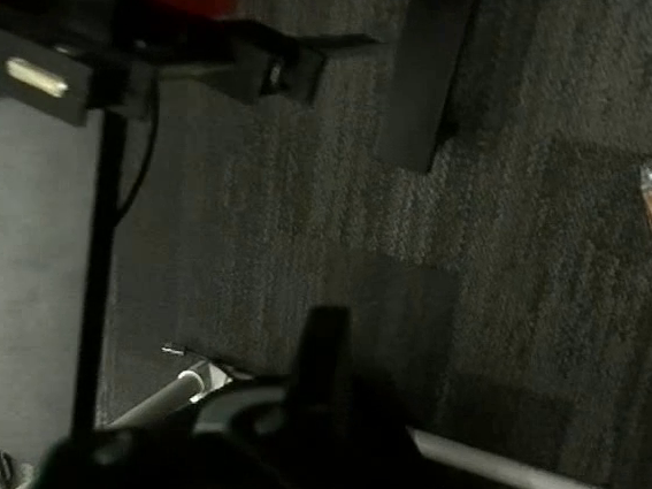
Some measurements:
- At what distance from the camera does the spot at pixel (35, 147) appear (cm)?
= 38.9
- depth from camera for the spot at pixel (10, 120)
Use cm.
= 39.0
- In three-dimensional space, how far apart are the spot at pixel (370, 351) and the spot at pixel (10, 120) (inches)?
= 36.9
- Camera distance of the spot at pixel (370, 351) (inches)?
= 50.4
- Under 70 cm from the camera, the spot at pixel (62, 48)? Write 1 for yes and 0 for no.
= 1
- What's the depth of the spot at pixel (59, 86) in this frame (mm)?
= 303
